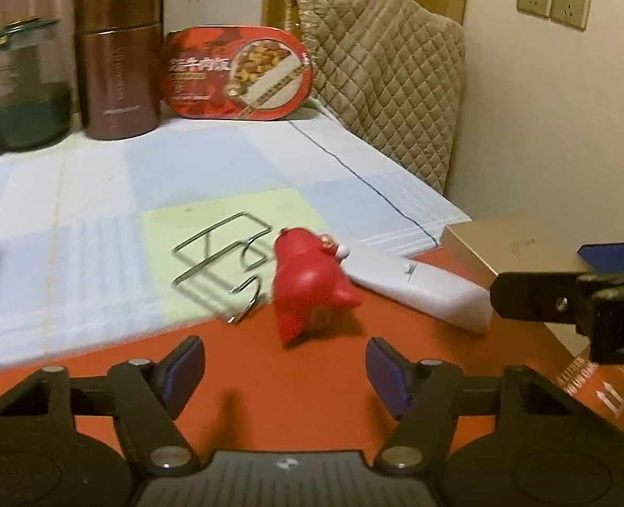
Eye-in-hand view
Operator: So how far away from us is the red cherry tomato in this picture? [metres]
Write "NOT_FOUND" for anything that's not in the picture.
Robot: NOT_FOUND
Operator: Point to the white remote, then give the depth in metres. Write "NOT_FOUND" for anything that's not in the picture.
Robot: (425, 288), 0.256 meters
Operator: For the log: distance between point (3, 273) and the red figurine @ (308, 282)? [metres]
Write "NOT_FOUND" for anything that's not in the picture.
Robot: roughly 0.231 meters
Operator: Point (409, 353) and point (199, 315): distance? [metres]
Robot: roughly 0.131 meters
